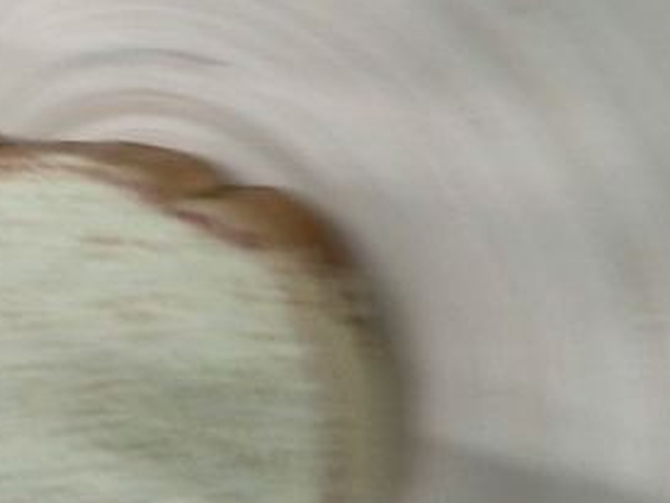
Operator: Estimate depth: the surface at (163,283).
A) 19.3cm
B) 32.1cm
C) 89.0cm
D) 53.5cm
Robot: A) 19.3cm
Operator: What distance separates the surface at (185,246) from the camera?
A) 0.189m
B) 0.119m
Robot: A) 0.189m
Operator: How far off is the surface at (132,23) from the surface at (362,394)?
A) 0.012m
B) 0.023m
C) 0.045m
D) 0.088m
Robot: D) 0.088m
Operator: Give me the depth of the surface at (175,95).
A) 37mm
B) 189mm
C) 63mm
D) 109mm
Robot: B) 189mm
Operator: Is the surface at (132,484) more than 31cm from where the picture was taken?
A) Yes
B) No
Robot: B) No
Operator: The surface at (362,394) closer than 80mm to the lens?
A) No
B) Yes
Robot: A) No
